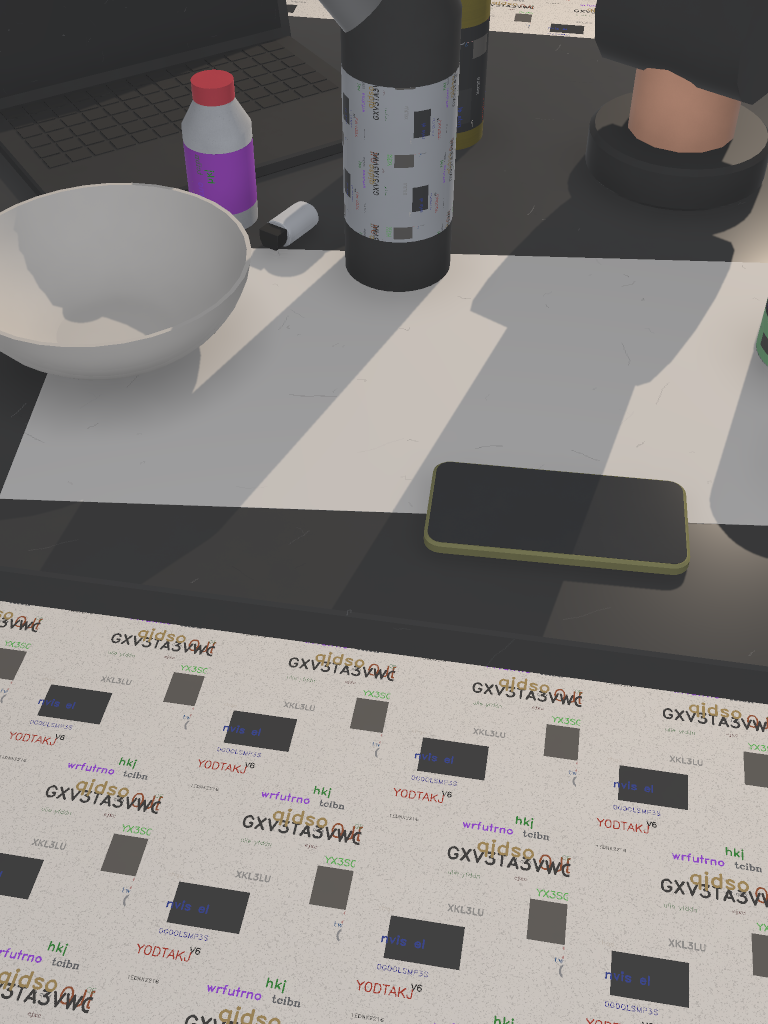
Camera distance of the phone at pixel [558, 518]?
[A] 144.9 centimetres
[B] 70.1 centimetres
B
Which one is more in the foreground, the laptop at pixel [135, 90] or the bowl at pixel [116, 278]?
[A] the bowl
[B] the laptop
A
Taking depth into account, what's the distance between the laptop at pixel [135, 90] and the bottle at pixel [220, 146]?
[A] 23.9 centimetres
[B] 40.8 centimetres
A
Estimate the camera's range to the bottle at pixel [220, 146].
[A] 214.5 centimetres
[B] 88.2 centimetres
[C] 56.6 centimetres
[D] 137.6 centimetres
B
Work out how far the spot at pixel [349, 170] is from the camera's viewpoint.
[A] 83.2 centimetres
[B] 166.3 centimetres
A
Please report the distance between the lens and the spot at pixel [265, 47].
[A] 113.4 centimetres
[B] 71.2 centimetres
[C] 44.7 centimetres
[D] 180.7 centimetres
A
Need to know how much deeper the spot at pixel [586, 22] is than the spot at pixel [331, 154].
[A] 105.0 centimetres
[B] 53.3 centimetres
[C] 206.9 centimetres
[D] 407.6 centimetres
C
